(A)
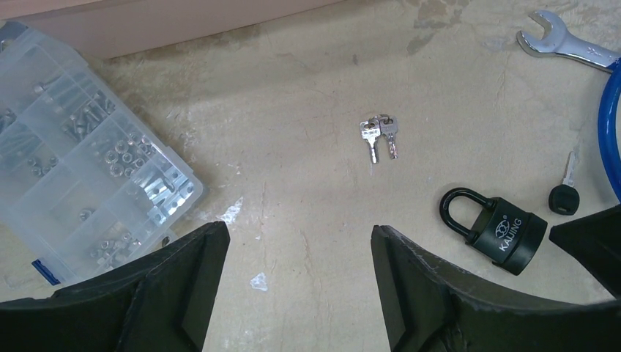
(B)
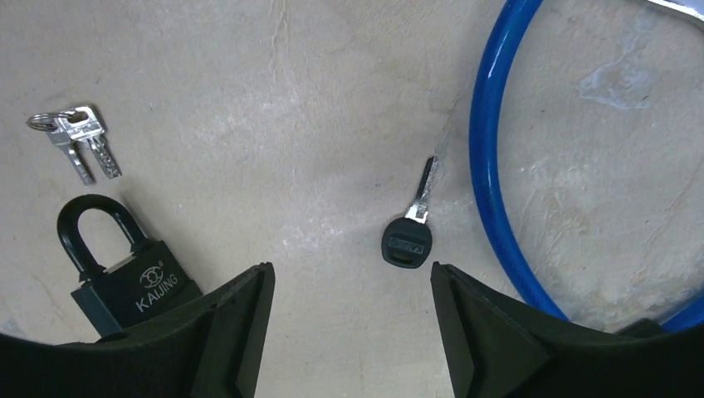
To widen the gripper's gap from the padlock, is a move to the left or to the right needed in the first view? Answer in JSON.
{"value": "left"}
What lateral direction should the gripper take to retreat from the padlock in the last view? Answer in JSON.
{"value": "right"}
